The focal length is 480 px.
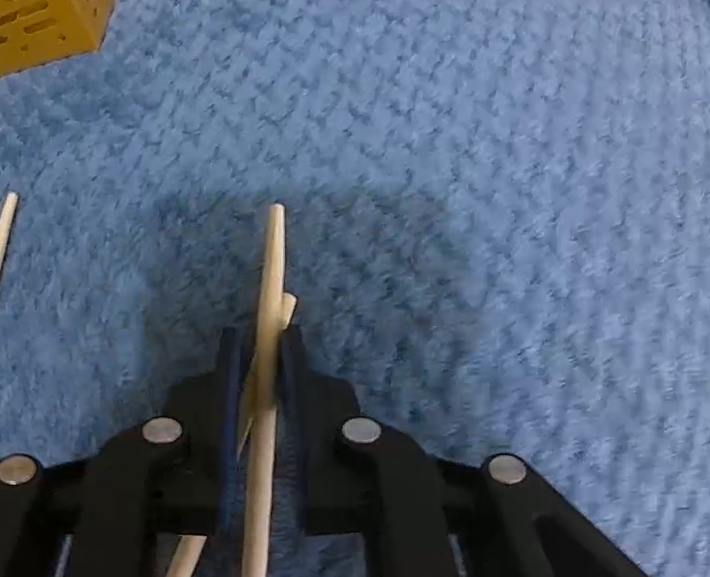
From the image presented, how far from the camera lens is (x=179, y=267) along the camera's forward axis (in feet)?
0.46

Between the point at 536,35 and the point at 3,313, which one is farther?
the point at 536,35

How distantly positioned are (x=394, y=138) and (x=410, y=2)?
3.14 inches

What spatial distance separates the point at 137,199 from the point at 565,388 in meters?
0.15

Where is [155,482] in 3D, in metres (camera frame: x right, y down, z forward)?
(-0.029, 0.031, 0.065)

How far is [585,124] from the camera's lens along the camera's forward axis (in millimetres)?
159

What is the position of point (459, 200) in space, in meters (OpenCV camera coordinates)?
(0.034, -0.027, 0.148)

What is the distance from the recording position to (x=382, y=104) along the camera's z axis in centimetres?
16.1

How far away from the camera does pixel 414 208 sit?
147mm

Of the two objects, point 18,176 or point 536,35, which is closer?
point 18,176

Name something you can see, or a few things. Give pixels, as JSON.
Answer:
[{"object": "chopstick", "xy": [269, 404]}]

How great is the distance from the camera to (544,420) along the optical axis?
12.5 cm

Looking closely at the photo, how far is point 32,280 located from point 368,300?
11.3 centimetres

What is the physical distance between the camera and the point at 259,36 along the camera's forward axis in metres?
0.17

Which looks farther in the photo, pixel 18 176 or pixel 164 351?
pixel 18 176

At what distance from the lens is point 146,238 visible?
143mm

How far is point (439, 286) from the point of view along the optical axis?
13.8cm
